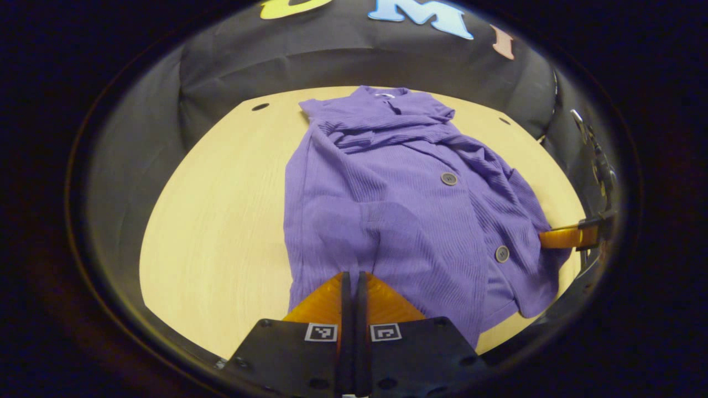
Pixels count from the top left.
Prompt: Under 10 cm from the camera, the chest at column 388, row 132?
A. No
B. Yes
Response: A

